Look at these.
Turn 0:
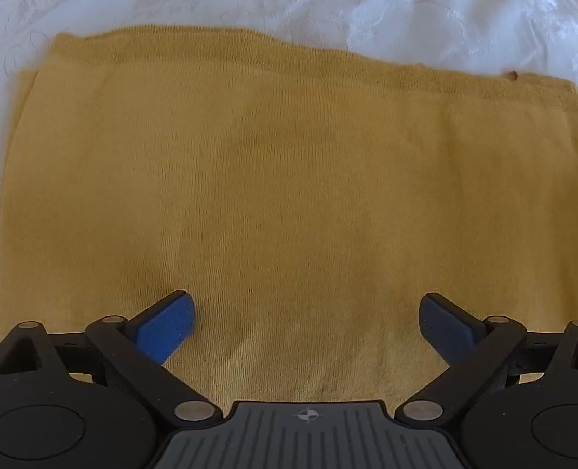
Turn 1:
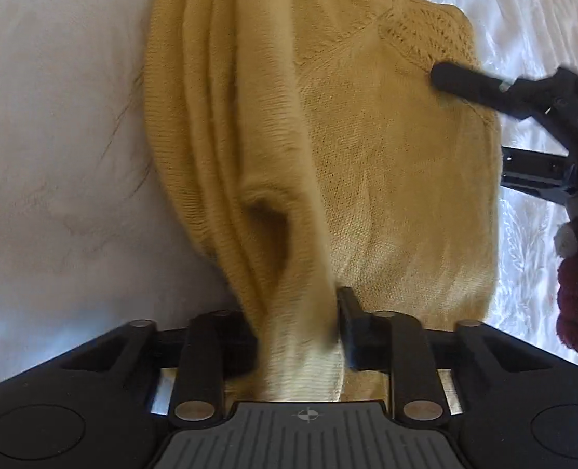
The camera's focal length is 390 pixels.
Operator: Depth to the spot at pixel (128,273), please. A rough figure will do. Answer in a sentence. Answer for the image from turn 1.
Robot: Its depth is about 12 cm.
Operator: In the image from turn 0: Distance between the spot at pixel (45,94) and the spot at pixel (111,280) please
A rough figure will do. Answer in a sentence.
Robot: The distance is about 12 cm.
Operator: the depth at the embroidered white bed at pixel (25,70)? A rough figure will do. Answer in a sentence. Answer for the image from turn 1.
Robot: It's roughly 10 cm from the lens.
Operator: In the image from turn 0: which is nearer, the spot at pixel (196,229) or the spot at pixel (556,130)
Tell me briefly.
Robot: The spot at pixel (196,229).
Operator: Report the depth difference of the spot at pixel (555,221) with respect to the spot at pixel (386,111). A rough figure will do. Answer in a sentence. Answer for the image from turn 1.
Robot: I'd say 18 cm.
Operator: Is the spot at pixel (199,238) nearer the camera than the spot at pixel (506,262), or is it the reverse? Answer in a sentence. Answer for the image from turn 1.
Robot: The spot at pixel (199,238) is nearer.
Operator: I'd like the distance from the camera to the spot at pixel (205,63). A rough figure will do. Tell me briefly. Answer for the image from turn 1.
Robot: 13 cm or so.
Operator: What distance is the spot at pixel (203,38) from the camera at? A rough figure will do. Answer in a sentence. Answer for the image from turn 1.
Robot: The camera is 13 cm from the spot at pixel (203,38).
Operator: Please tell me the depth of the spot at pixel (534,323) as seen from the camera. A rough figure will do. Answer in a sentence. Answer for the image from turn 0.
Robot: The depth is 18 cm.
